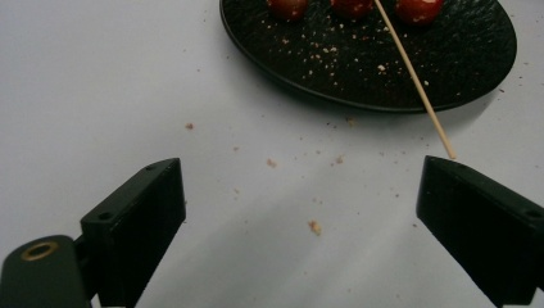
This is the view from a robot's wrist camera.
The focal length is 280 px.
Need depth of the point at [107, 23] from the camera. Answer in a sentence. The distance between the lens and the point at [107, 23] is 21.3 centimeters.
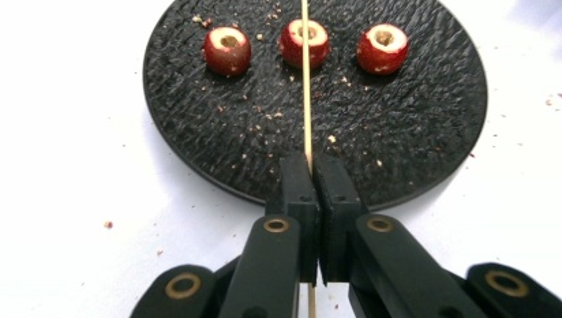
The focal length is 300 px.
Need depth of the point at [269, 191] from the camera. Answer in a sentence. The distance between the lens and the point at [269, 191] is 14.3 centimeters.
